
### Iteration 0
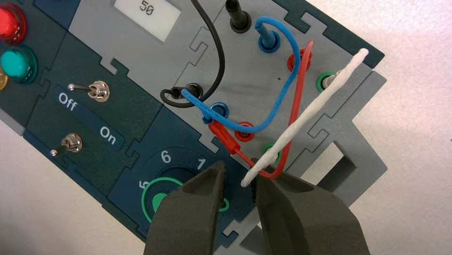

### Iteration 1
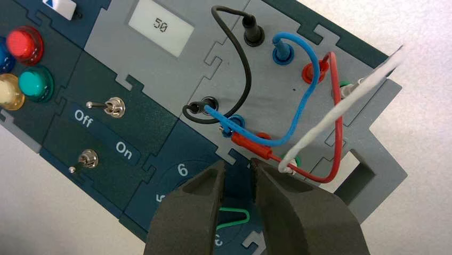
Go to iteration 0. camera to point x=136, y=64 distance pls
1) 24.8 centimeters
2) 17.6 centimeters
2)
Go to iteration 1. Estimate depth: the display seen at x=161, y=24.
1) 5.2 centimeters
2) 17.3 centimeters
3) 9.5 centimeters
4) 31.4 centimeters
2)
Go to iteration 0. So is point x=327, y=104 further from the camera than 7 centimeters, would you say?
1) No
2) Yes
2)
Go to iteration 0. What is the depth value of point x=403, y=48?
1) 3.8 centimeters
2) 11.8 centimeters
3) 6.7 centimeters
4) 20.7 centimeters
4)
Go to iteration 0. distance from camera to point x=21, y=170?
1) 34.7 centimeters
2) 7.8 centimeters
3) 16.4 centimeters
1)
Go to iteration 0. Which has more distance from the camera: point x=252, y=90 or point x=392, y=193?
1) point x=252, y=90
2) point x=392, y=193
2)
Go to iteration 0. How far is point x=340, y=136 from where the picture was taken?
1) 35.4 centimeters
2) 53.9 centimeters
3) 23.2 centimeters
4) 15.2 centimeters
4)
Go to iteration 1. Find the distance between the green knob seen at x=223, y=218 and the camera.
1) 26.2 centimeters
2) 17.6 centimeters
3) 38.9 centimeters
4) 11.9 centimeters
2)
